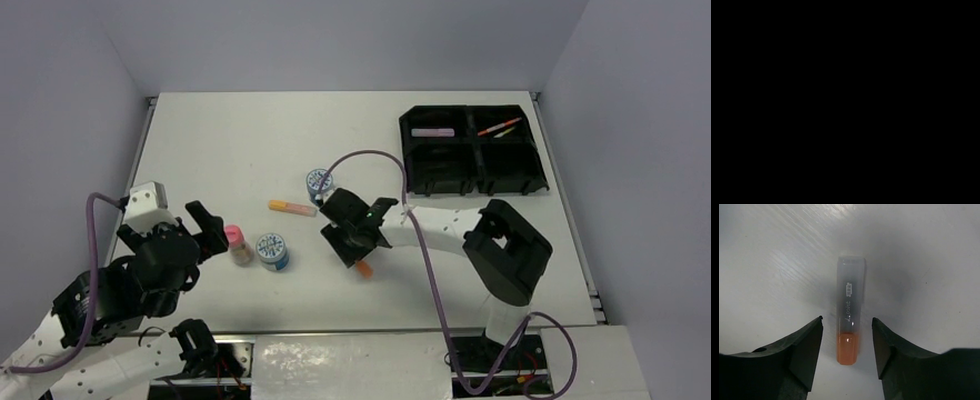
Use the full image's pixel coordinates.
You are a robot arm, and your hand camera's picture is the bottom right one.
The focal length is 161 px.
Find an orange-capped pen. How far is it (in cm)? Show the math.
Position in the image: (849, 311)
Endpoints: (836, 310), (860, 311)
Span in pixels = √((860 - 836)² + (311 - 310)²) = 24 px
Real span ≈ 2.4 cm
Distance = focal length · real span / span in pixels = 161 · 2.4 / 24 = 16.1 cm
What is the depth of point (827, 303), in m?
0.16
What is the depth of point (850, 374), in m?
0.20
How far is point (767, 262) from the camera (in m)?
0.14
